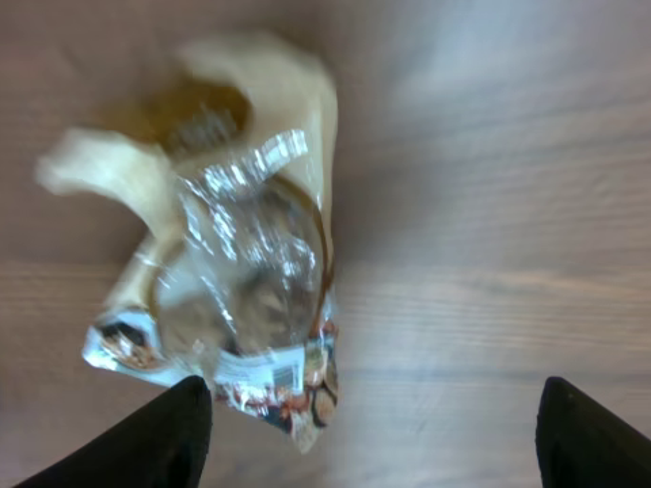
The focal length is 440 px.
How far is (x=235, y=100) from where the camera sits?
0.206 metres

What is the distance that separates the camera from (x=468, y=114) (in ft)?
0.769

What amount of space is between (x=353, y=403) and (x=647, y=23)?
0.287 meters

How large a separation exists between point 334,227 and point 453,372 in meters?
0.130

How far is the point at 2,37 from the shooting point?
0.820 feet

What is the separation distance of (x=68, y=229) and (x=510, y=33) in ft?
0.919

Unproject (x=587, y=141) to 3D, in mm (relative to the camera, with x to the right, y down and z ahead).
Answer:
(146, -57, 231)

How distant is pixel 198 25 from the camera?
9.28 inches

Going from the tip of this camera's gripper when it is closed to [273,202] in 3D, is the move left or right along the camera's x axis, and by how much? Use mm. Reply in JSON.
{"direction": "left", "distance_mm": 33}

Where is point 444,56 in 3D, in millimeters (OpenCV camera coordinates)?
(63, -99, 226)

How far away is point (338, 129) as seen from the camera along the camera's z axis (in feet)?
0.807

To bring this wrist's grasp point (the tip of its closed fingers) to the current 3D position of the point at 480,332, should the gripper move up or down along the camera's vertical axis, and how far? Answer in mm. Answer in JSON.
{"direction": "down", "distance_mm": 24}

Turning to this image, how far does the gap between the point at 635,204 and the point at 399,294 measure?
0.150m

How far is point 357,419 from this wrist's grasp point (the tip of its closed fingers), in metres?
0.240

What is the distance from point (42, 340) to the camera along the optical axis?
319 mm

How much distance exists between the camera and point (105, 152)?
0.226 m

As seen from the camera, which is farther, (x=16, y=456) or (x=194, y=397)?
(x=16, y=456)

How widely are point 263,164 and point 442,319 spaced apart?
15.2cm

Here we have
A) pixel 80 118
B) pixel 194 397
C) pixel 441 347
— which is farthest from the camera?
pixel 441 347

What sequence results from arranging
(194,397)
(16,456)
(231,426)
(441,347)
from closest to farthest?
(194,397), (441,347), (231,426), (16,456)

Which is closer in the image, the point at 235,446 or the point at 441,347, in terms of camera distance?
the point at 441,347

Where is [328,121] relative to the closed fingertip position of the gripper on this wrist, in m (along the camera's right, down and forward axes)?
(-0.006, -0.092, 0.113)

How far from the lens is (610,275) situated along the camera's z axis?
257mm

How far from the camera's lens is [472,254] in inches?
10.31

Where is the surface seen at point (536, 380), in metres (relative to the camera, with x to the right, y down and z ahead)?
(0.145, 0.094, 0.288)

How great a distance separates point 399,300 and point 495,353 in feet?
0.250
